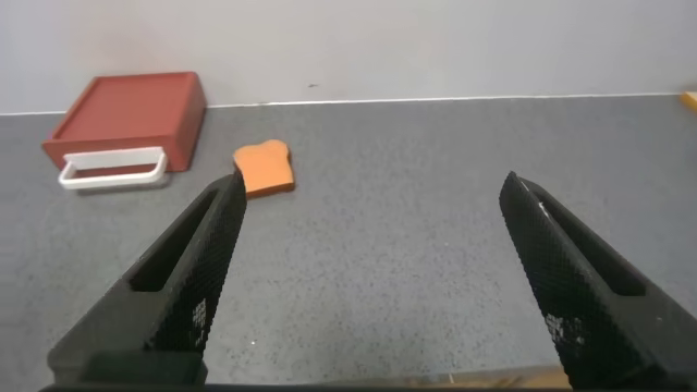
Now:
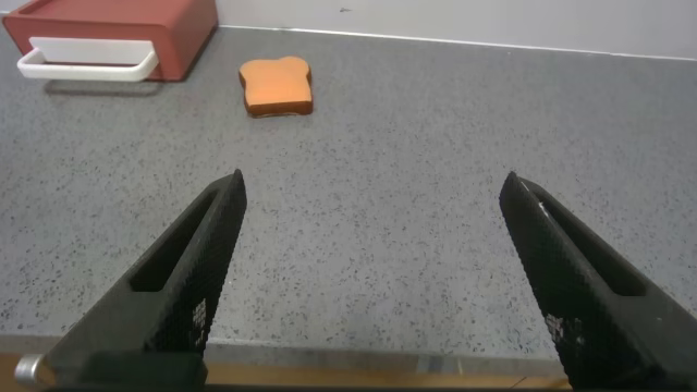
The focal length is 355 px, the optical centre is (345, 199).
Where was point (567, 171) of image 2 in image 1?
[492, 219]
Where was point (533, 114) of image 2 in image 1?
[468, 169]
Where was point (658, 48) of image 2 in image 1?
[571, 89]
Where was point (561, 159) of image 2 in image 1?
[488, 209]
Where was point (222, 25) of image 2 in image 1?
[210, 106]
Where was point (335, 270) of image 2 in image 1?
[325, 325]
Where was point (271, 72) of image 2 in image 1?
[259, 157]
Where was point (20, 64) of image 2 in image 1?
[61, 180]
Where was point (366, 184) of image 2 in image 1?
[342, 251]
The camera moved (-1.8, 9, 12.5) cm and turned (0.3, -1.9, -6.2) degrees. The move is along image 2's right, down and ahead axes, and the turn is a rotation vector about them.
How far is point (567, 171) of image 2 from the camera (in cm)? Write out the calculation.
Match in image 1: (492, 219)
Lens distortion: small
With the camera's turn undone = (492, 219) rotated by (-0.3, 1.9, 6.2) degrees = (503, 238)
Disparity in y = 238 - 171 = 67 px
Pixels from centre = 238 - 199 = 39 px
Depth = (focal length * move down - pixels from centre * move ahead) / disparity = (355 * 9 - 39 * 12.5) / 67 = (3195 - 487.5) / 67 = 2707.5 / 67 = 40.4 cm
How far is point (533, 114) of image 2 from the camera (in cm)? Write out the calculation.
Match in image 1: (468, 169)
Lens distortion: small
With the camera's turn undone = (468, 169) rotated by (-0.3, 1.9, 6.2) degrees = (484, 185)
Disparity in y = 185 - 114 = 71 px
Pixels from centre = 185 - 199 = -14 px
Depth = (focal length * move down - pixels from centre * move ahead) / disparity = (355 * 9 - (-14) * 12.5) / 71 = (3195 - (-175)) / 71 = 3370 / 71 = 47.5 cm
